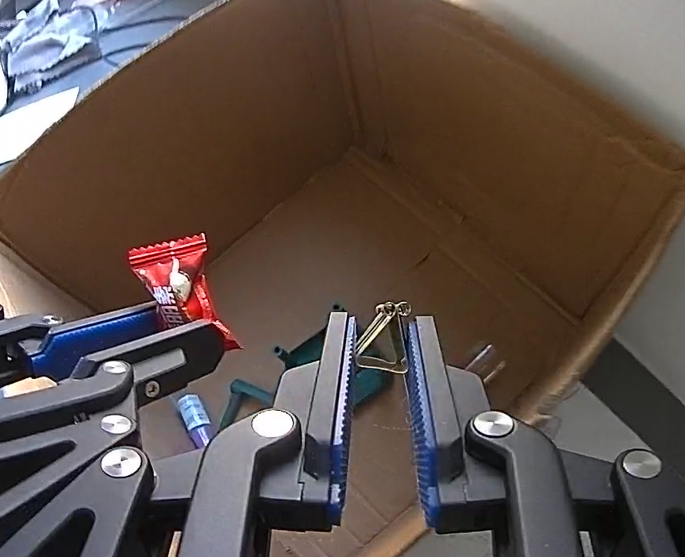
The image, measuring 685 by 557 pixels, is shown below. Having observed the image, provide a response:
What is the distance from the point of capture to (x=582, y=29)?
0.195m

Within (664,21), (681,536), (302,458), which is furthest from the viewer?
(664,21)

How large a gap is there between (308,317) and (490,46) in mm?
248

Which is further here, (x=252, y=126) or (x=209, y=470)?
(x=252, y=126)

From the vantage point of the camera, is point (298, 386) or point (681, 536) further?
point (298, 386)

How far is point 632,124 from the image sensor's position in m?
0.192

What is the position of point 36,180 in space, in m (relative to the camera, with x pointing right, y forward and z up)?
(-0.189, 0.253, 0.054)

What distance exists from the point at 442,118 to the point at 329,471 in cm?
28.1

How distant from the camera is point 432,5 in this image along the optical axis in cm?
23.6

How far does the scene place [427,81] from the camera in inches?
11.46

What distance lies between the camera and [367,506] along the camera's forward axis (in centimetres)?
34.4

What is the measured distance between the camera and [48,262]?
0.296 metres

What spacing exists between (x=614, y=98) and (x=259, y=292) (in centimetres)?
30.4

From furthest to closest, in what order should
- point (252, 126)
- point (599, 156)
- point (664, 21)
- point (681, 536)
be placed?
point (252, 126) > point (599, 156) > point (664, 21) > point (681, 536)

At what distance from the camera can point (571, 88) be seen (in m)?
0.209

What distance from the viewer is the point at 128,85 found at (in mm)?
256

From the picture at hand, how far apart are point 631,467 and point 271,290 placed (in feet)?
1.167

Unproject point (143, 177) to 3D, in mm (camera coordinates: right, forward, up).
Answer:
(-137, 309, 66)

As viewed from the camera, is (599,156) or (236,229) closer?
(599,156)

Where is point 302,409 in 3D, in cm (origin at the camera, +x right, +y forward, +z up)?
(-0.8, 9.2, -2.5)

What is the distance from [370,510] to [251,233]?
0.824 feet

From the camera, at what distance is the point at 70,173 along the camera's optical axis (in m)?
0.267

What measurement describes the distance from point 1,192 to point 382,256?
291mm
